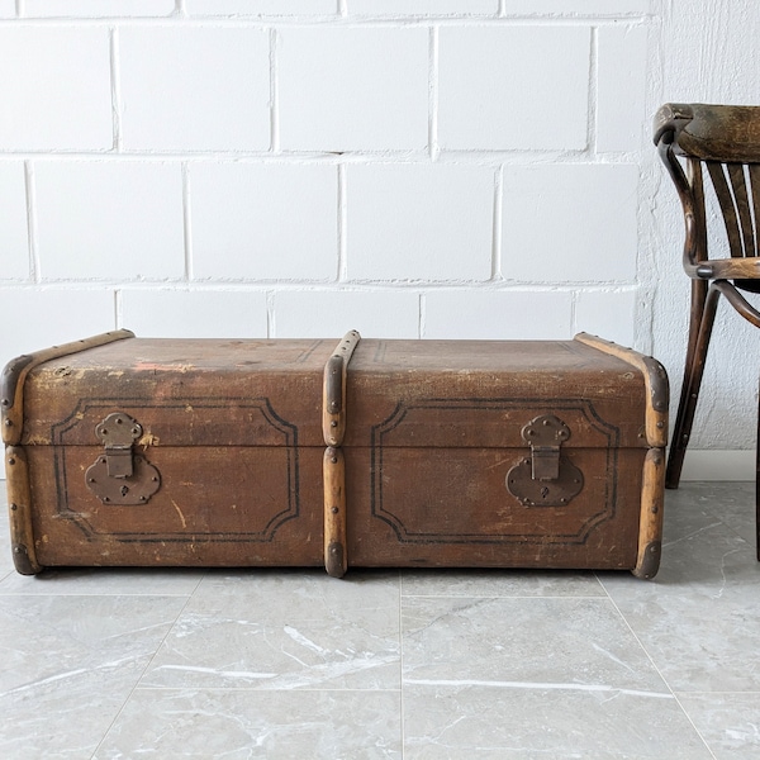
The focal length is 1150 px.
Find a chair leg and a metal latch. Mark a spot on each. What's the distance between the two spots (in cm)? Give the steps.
Chair leg: at (690, 376), depth ≈ 212.5 cm
Metal latch: at (122, 464), depth ≈ 175.6 cm
Difference in the image plane ≈ 98.0 cm
Depth difference = 212.5 − 175.6 = 36.9 cm
Total distance = √(difference in the image plane² + depth difference²) = √(98.0² + 36.9²) = 104.7 cm
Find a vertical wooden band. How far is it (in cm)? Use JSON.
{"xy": [335, 455], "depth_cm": 174.7}
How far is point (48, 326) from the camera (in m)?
2.29
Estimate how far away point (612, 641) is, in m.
1.59
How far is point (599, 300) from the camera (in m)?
2.25
